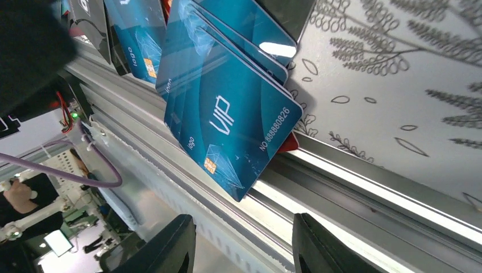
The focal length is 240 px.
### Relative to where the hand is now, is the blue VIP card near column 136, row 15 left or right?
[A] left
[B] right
[A] left

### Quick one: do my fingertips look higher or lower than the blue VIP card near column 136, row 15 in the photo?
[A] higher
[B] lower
[B] lower

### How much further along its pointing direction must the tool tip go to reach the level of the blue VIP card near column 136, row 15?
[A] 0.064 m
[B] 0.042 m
[A] 0.064 m

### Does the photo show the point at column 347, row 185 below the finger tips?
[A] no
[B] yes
[A] no

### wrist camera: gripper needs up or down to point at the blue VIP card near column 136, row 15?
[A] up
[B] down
[A] up

